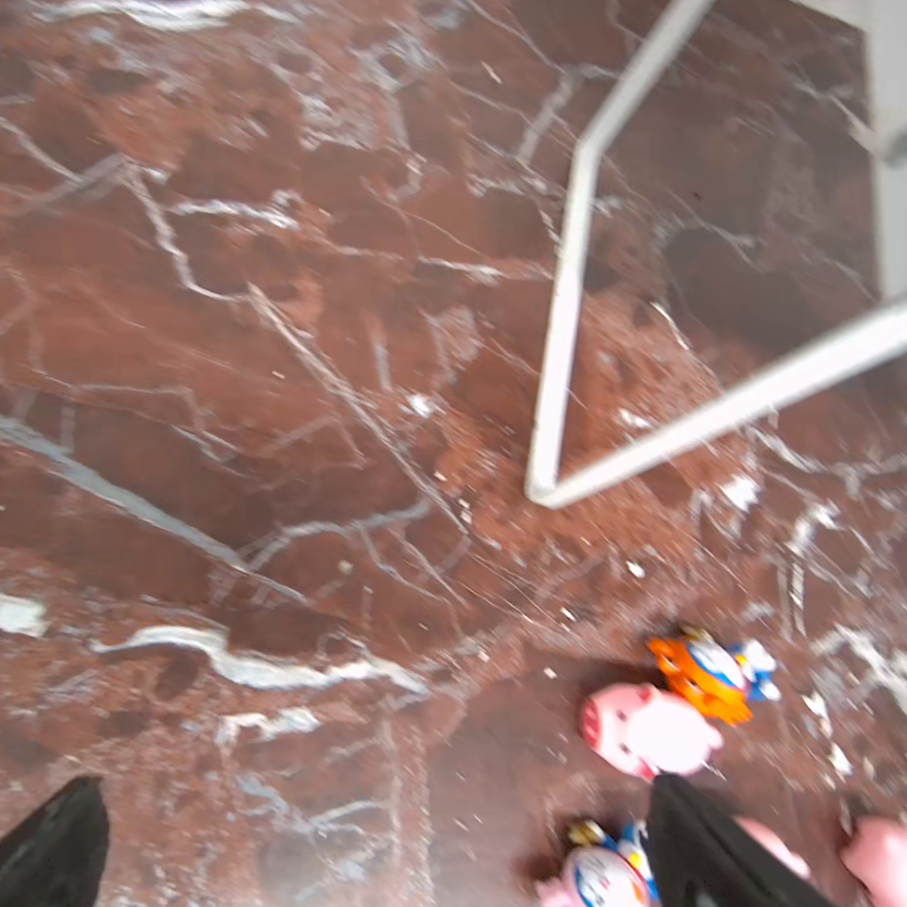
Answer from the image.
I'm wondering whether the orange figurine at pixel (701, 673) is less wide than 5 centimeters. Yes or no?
Yes

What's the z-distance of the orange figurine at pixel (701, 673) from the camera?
Approximately 22.9 centimeters.

